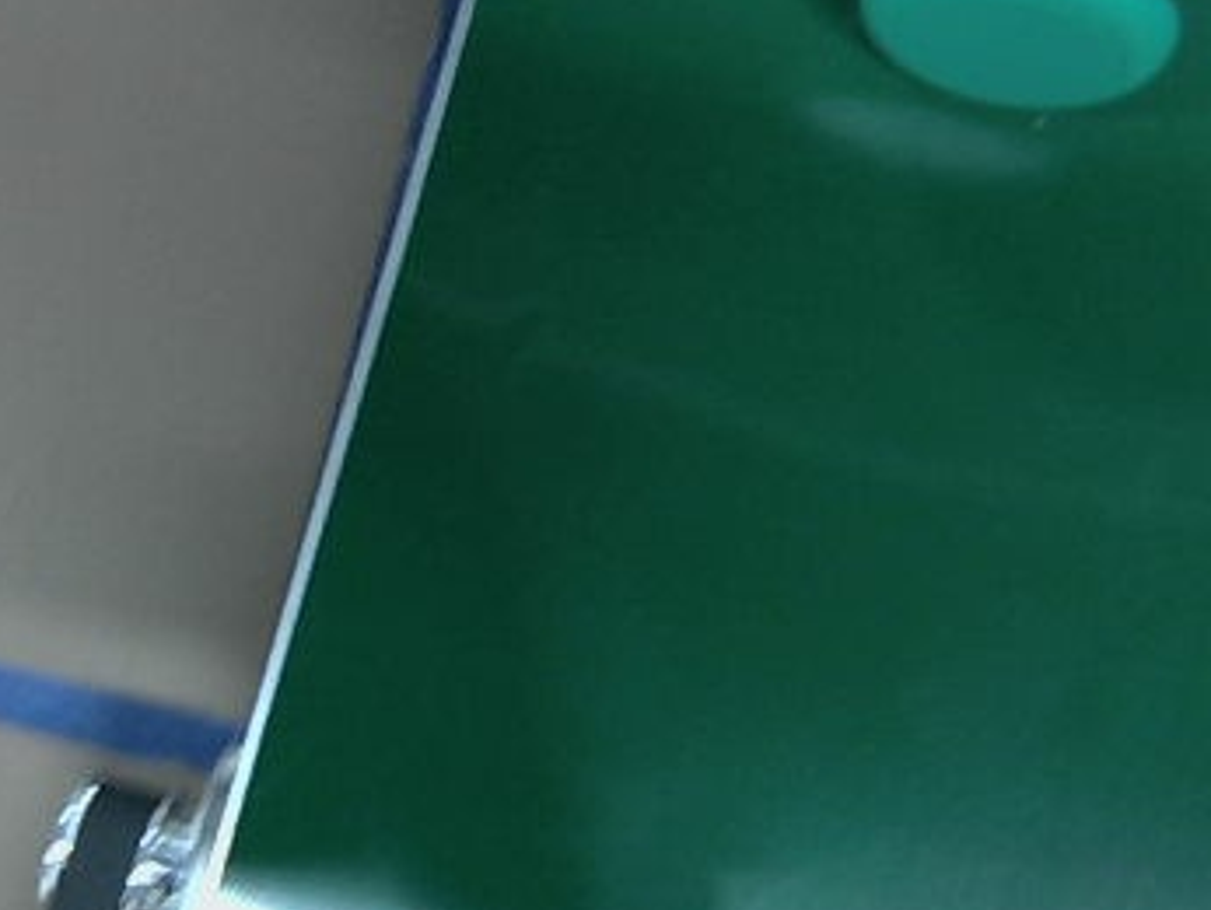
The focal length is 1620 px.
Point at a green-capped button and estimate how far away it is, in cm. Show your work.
Location: (1009, 8)
Edge pixels: (862, 10), (1174, 10)
Size in the image = 1174 - 862 = 312 px
Actual size ≈ 3.8 cm
Depth = focal length · actual size / size in the image = 1620 · 3.8 / 312 = 19.7 cm
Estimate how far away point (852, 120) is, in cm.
21.6
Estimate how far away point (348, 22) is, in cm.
28.8
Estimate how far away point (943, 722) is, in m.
0.213
